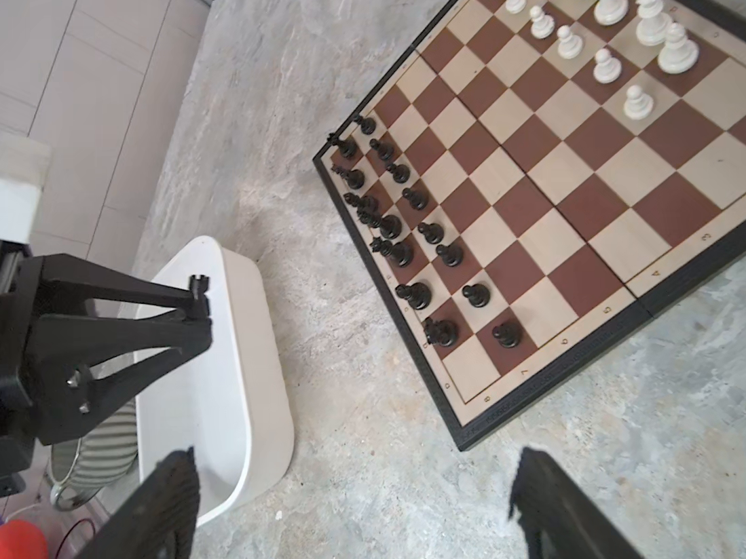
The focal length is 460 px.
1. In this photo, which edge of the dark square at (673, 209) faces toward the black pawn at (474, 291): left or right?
Left.
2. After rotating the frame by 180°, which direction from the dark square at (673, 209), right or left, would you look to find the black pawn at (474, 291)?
Right.
